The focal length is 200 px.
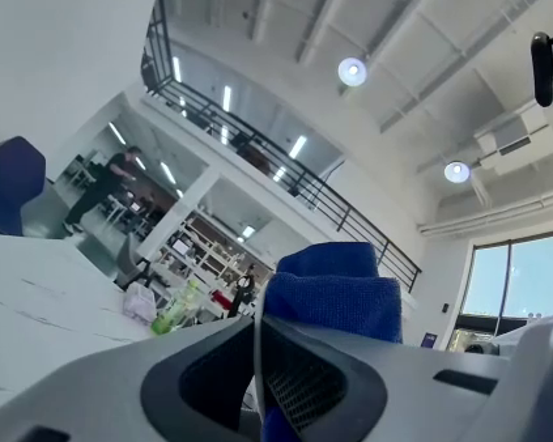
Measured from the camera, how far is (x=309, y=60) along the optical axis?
442.4cm

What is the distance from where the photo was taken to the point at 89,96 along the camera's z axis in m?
1.220

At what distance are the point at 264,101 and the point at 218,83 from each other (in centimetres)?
178.7

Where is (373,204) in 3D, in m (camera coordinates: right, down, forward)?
(2.441, -0.404, 4.813)

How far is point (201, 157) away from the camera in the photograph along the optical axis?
3386mm

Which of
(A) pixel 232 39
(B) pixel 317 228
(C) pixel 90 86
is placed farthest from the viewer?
(A) pixel 232 39

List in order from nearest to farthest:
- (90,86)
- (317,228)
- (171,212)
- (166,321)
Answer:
1. (166,321)
2. (90,86)
3. (171,212)
4. (317,228)

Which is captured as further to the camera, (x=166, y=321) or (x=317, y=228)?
(x=317, y=228)

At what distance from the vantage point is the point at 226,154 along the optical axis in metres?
3.461

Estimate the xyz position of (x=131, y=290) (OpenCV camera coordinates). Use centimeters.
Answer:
(-49.3, 24.6, 55.5)

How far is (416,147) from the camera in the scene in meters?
4.504

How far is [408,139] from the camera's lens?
4.490m

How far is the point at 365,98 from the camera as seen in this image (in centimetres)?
451.2

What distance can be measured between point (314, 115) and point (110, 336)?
5.385m

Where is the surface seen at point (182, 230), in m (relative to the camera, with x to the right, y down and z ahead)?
(-1.631, 0.176, 3.202)

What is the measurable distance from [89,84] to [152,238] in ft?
7.687

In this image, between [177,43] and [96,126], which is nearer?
[96,126]

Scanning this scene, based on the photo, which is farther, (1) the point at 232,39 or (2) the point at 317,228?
(1) the point at 232,39

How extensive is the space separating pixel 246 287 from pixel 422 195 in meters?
5.699

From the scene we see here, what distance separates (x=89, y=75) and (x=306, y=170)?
12.606 ft

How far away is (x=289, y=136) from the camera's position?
249.84 inches

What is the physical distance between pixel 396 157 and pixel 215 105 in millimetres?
4865

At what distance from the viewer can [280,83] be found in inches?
177.78
